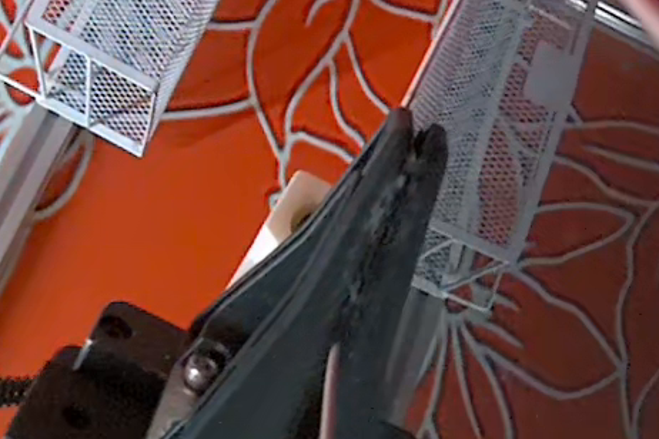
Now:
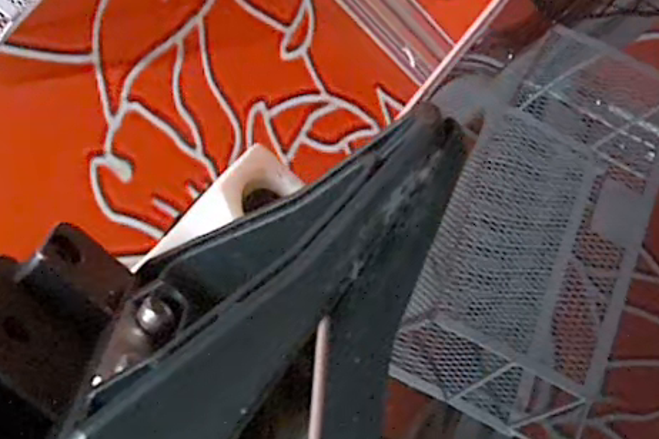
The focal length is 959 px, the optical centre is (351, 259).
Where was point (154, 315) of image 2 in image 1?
[198, 372]
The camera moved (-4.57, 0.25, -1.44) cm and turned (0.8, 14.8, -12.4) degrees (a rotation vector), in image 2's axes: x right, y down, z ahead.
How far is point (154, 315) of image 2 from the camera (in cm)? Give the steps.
Same point in image 1: (198, 372)
Lens distortion: small, but non-square pixels can throw off triangulation
Depth by eye ≈ 19.0 cm
